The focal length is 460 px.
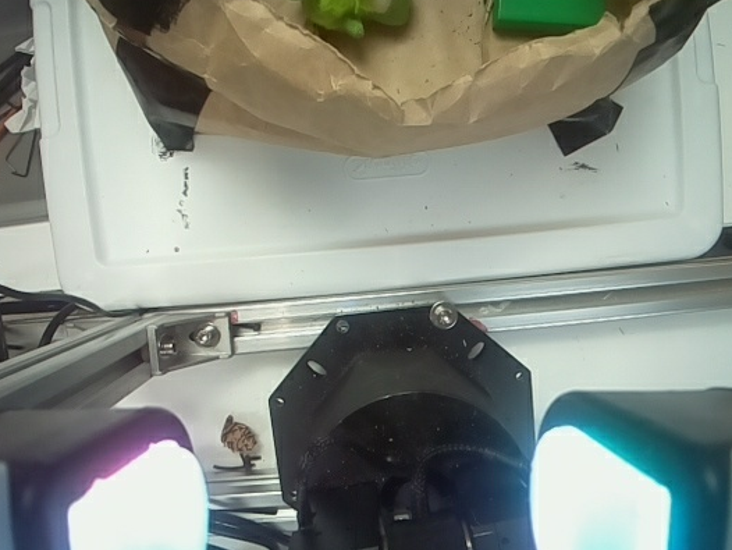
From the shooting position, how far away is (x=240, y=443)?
34.0cm

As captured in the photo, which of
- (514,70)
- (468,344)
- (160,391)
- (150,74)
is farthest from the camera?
(160,391)

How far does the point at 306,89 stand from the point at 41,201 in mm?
275

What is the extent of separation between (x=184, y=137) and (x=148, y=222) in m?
0.063

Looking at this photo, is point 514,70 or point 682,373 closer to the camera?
point 514,70

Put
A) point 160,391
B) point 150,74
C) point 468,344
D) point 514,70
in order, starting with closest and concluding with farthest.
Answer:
point 514,70
point 150,74
point 468,344
point 160,391

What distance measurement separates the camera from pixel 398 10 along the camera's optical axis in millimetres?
261

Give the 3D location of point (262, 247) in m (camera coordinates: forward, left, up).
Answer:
(0.304, 0.069, 0.019)

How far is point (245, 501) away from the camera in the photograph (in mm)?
341

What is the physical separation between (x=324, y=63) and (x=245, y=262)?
17.7 cm

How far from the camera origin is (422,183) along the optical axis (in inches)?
11.68

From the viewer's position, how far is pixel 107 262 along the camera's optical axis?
306 millimetres

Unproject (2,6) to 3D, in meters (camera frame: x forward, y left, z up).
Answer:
(0.328, 0.293, 0.218)

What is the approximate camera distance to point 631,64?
0.577ft

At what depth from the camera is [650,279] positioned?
29.7cm

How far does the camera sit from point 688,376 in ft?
1.041

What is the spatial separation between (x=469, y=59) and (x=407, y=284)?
5.83 inches

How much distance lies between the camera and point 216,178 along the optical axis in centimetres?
30.0

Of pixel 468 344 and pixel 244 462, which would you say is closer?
pixel 468 344

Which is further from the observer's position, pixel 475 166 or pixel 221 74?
pixel 475 166

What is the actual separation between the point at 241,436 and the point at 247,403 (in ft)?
0.089

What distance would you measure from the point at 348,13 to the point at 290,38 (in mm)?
120

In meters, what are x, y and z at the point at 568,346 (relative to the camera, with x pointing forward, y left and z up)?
(0.316, -0.139, -0.049)
